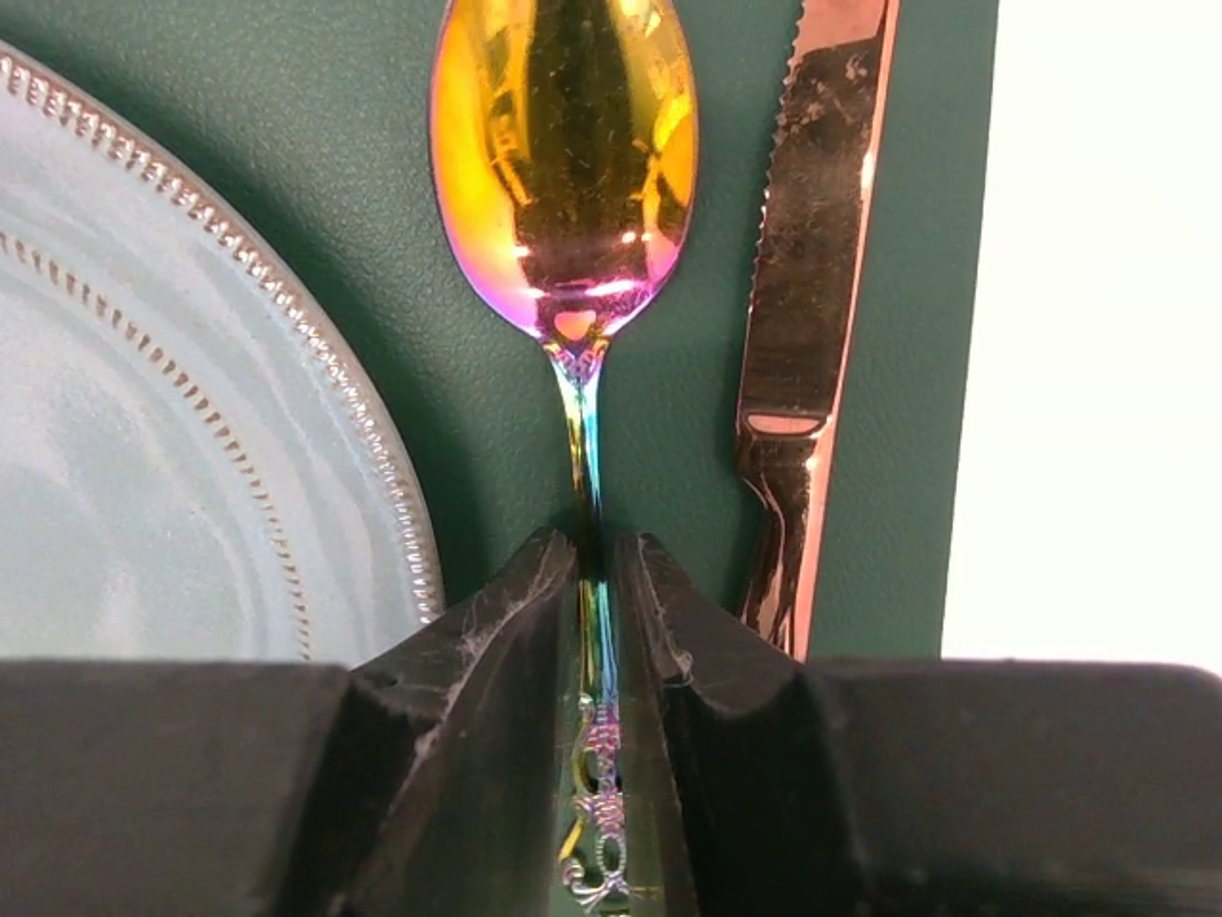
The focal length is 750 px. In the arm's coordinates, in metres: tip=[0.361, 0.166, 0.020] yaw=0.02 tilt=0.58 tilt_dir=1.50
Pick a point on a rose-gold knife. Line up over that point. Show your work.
Rose-gold knife: at (833, 100)
Spot straight below the gripper: (593, 546)
Gap right in the picture ≈ 0.042 m
Gap up in the picture ≈ 0.082 m
Picture right, in the arm's axes = (cos(yaw), sin(yaw)) = (cos(0.02), sin(0.02)) = (1.000, 0.020)
Picture up, in the arm's axes = (-sin(yaw), cos(yaw)) = (-0.020, 1.000)
Move = gap right × picture right + gap up × picture up = 0.042 × (1.000, 0.020) + 0.082 × (-0.020, 1.000) = (0.040, 0.083) m
Target = tip + move = (0.361, 0.166) + (0.040, 0.083) = (0.401, 0.249) m
Distance to move = √(0.040² + 0.083²) = 0.092 m
Lined up before the move (within 0.02 m)? 0.092 ≥ 0.02, so no
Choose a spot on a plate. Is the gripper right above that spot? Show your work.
Plate: at (210, 491)
Spot straight below the gripper: (593, 546)
Gap right in the picture ≈ -0.070 m
Gap up in the picture ≈ 0.014 m
Picture right, in the arm's axes = (cos(yaw), sin(yaw)) = (cos(0.02), sin(0.02)) = (1.000, 0.020)
Picture up, in the arm's axes = (-sin(yaw), cos(yaw)) = (-0.020, 1.000)
Move = gap right × picture right + gap up × picture up = -0.070 × (1.000, 0.020) + 0.014 × (-0.020, 1.000) = (-0.070, 0.013) m
Target = tip + move = (0.361, 0.166) + (-0.070, 0.013) = (0.291, 0.179) m
Distance to move = √((-0.070)² + 0.013²) = 0.071 m
Lined up (within 0.02 m)? 0.071 ≥ 0.02, so no
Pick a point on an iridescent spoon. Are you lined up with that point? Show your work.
Iridescent spoon: at (562, 113)
Spot straight below the gripper: (593, 546)
Gap right in the picture ≈ -0.005 m
Gap up in the picture ≈ 0.078 m
Picture right, in the arm's axes = (cos(yaw), sin(yaw)) = (cos(0.02), sin(0.02)) = (1.000, 0.020)
Picture up, in the arm's axes = (-sin(yaw), cos(yaw)) = (-0.020, 1.000)
Move = gap right × picture right + gap up × picture up = -0.005 × (1.000, 0.020) + 0.078 × (-0.020, 1.000) = (-0.007, 0.078) m
Target = tip + move = (0.361, 0.166) + (-0.007, 0.078) = (0.354, 0.244) m
Distance to move = √((-0.007)² + 0.078²) = 0.078 m
Lined up (within 0.02 m)? 0.078 ≥ 0.02, so no
